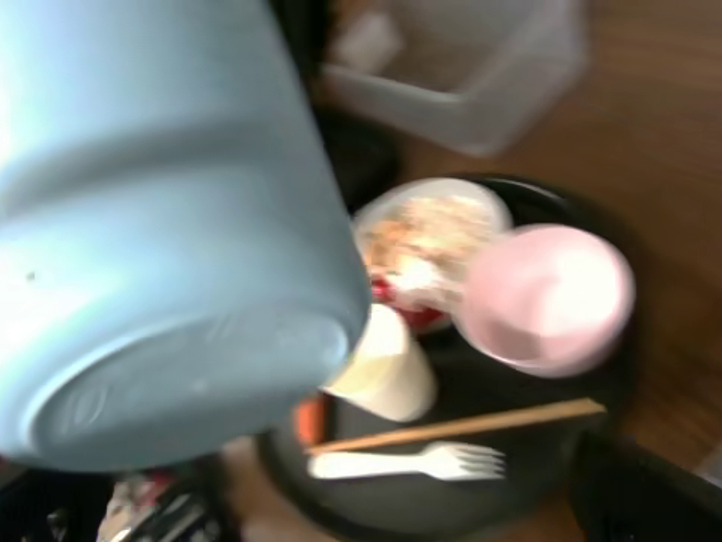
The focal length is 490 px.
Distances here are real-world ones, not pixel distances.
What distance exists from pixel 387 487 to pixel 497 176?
0.309 meters

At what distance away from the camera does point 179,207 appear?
0.223 ft

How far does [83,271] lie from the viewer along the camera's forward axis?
2.46 inches

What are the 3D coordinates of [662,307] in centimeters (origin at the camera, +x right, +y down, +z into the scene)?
(22.3, 2.7, 36.7)

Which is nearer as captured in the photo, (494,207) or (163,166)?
(163,166)

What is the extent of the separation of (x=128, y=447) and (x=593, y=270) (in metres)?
0.365

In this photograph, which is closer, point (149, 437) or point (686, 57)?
point (149, 437)

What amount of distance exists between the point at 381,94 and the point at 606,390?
41.0 cm

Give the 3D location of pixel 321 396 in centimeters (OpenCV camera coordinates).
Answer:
(-3.8, 11.7, 45.4)

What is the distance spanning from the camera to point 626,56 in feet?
1.749

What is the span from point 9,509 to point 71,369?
0.021 meters

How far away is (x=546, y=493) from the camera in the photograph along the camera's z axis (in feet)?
1.072

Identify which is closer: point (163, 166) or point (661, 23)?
point (163, 166)

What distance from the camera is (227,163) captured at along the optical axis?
0.074 metres

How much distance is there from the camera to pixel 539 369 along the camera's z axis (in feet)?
1.129

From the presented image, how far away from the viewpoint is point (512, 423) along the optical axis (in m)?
0.365

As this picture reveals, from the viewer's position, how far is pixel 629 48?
0.537m

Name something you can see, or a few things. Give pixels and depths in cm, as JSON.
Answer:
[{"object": "bowl", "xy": [543, 294], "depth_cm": 41.1}]
